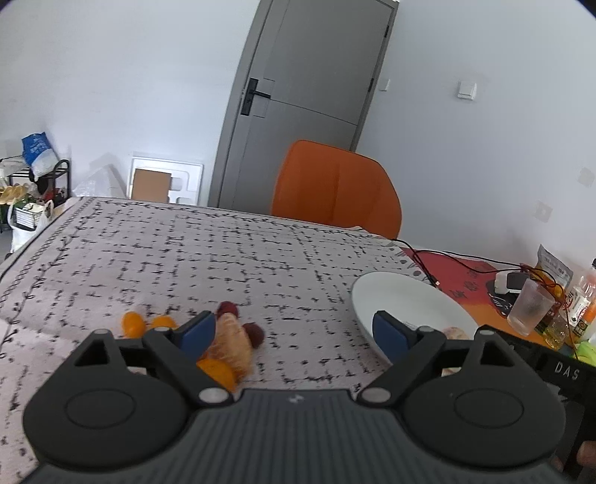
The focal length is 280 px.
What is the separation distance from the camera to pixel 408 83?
1.277 meters

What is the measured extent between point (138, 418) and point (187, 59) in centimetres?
176.0

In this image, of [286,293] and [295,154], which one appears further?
[295,154]

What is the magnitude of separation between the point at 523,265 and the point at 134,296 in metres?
0.891

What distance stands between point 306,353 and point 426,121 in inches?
52.01

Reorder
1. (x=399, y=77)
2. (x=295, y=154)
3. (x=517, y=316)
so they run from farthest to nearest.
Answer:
(x=399, y=77) > (x=295, y=154) > (x=517, y=316)

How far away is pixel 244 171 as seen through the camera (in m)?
1.681

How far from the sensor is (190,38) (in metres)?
1.180

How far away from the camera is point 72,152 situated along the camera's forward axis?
4.181 ft

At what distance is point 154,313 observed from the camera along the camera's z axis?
0.822 feet

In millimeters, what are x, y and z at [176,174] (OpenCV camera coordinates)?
(-736, -459, 1554)

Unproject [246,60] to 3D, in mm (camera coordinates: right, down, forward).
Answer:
(-290, -1105, 1333)

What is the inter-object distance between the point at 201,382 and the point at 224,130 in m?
1.688

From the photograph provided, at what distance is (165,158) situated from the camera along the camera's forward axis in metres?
1.509

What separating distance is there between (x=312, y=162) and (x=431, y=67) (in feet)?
3.253

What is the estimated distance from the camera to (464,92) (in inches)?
35.23

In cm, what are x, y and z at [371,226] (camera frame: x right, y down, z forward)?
(25.8, -7.6, 91.1)

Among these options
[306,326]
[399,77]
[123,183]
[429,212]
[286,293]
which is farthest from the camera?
[123,183]

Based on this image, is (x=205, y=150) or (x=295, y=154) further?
(x=205, y=150)

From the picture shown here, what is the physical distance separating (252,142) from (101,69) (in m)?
1.132

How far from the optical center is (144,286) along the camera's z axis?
277 mm

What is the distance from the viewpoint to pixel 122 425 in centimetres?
4.2

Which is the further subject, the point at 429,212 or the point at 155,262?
the point at 429,212
